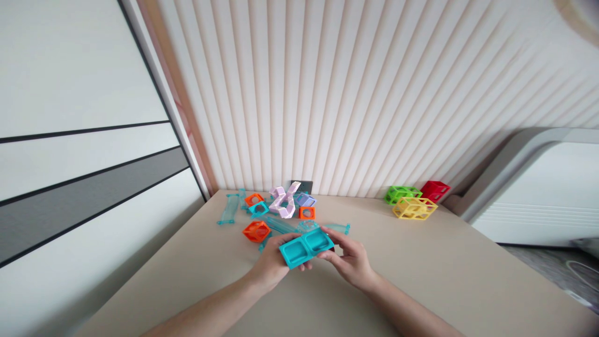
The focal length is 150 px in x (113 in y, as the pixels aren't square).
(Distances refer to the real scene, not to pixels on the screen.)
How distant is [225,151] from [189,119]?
16.7 centimetres

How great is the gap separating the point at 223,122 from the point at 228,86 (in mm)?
131

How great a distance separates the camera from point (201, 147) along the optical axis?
523mm

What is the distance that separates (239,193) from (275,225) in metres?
0.227

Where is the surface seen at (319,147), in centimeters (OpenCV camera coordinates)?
(8.1, -7.3, 49.5)

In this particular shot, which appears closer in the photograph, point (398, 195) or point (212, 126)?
point (212, 126)

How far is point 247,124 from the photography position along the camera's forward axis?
45.8 centimetres

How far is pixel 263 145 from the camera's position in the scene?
502mm

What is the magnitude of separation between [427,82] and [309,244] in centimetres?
56.2

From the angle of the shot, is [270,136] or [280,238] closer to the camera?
[280,238]

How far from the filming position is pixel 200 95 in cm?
40.9

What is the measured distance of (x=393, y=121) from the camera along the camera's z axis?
1.390 feet

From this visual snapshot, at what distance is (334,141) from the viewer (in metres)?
0.476

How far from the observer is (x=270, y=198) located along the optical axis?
549 millimetres

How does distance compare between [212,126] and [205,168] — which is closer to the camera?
[212,126]

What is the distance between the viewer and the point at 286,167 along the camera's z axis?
0.551 metres

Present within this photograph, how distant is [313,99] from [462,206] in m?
0.754

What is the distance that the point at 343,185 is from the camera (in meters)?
0.591

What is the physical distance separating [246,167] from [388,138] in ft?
1.681

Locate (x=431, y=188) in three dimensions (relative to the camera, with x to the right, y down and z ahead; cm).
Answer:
(51.5, 12.3, 54.9)

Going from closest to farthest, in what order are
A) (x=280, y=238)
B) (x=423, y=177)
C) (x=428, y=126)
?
(x=280, y=238) < (x=428, y=126) < (x=423, y=177)

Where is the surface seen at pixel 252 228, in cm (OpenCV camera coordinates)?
(-11.5, 23.1, 39.2)

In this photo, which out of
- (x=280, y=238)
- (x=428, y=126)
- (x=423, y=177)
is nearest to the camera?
(x=280, y=238)
